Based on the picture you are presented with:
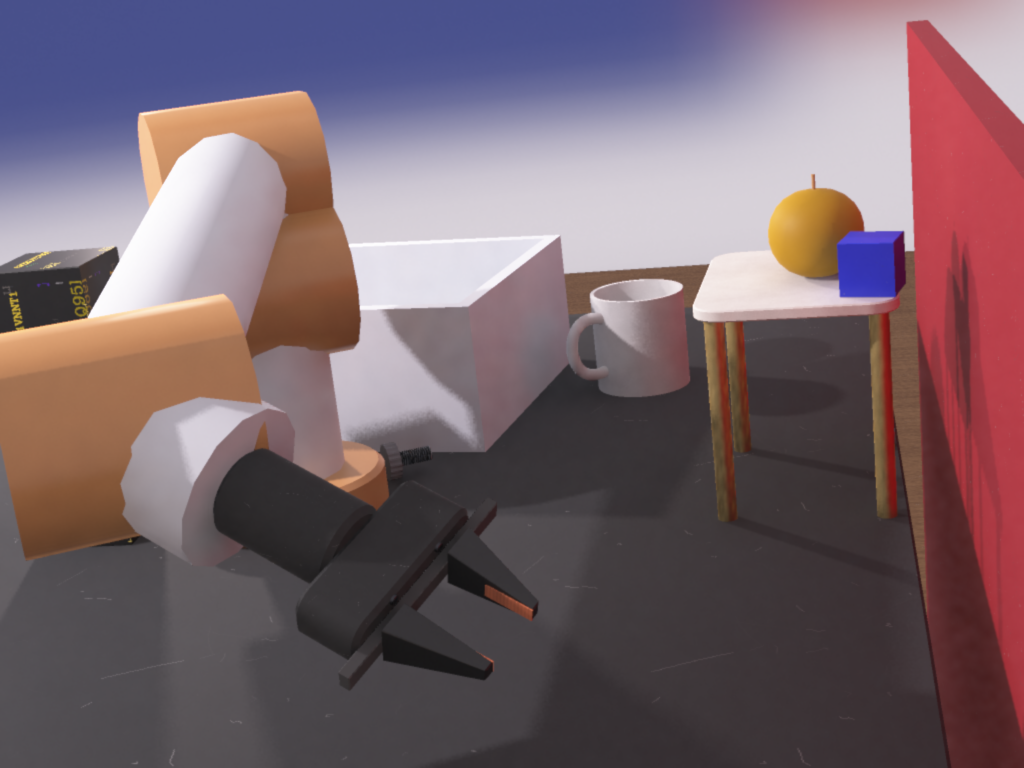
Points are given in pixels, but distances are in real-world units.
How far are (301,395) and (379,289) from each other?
42.4 cm

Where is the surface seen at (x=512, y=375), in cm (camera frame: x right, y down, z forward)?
(0.0, -0.7, 130.6)

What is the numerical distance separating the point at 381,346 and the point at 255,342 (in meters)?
0.191

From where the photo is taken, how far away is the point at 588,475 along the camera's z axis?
1163mm

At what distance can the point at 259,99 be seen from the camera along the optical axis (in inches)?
43.07

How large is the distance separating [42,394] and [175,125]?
0.414 metres

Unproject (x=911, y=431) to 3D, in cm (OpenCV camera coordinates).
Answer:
(98.3, 11.7, 382.4)

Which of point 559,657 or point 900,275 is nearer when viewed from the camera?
point 559,657

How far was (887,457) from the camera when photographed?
3.314 ft

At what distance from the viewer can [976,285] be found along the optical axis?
922 millimetres

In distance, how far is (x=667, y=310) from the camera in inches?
52.08

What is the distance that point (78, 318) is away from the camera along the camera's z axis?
3.538ft

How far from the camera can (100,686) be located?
908mm

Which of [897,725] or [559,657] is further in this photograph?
[559,657]

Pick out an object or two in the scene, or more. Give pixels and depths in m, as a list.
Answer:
- block [871, 264]: 0.978 m

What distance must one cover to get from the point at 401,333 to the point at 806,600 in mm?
442

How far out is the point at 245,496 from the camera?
696 mm

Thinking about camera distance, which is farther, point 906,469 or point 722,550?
point 906,469
